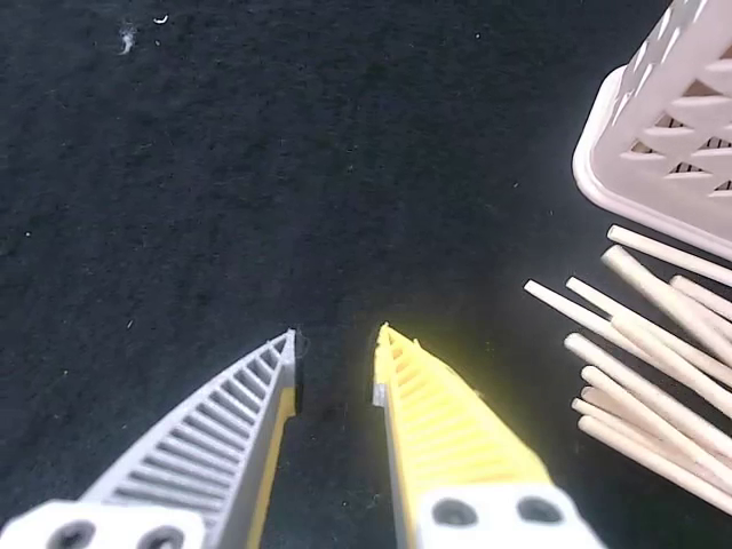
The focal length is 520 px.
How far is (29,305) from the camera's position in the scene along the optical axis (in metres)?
0.194

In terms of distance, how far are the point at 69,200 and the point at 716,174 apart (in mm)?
229

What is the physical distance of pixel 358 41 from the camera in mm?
231

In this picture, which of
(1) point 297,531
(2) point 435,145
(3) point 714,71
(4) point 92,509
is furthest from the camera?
(2) point 435,145

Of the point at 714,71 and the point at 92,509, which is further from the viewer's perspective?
the point at 714,71

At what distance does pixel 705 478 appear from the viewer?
17.3 centimetres

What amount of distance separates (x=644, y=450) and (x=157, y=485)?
16.6 centimetres

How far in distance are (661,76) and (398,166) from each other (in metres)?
0.096

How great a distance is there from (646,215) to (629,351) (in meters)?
0.051

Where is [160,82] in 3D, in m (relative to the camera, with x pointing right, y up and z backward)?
(-0.082, 0.079, -0.224)

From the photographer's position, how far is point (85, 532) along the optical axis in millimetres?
64

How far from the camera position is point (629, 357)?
0.189 metres

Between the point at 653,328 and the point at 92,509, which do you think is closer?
the point at 92,509

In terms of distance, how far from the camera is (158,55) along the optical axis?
22.8cm

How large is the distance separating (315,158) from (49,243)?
10.8 centimetres

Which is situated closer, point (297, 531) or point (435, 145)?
point (297, 531)

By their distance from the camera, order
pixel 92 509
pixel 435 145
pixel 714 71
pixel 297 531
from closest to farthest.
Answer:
pixel 92 509
pixel 714 71
pixel 297 531
pixel 435 145

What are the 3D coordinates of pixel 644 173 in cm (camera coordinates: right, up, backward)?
(9.9, 3.2, -17.8)

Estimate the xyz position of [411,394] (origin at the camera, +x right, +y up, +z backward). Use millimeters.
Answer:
(13, -28, -114)

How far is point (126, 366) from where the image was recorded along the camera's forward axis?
0.614ft

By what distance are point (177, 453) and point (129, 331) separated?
120 millimetres

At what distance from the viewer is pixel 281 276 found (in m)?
0.198

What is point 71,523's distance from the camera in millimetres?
64
